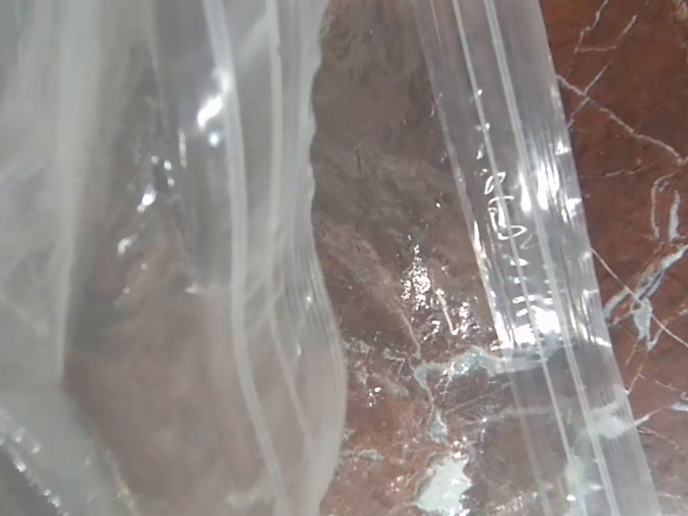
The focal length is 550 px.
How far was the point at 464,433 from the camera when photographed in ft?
0.562

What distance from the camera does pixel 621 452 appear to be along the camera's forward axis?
6.51 inches

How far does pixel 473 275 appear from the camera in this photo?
170mm

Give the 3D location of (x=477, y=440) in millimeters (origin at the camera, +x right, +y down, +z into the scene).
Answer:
(40, 53, 171)

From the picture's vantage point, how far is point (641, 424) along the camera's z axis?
6.48 inches

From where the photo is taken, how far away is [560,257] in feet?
0.547

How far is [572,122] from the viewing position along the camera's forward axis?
6.53 inches

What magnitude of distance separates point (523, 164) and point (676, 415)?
0.264 feet

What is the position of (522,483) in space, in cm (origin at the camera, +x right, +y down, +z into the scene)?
(5.3, 6.4, 16.9)

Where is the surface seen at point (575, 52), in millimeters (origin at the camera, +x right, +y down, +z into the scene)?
(66, -56, 165)

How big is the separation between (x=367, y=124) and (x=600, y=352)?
94mm

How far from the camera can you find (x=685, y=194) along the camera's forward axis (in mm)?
162

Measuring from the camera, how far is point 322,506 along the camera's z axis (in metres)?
0.177

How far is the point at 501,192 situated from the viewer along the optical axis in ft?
0.553
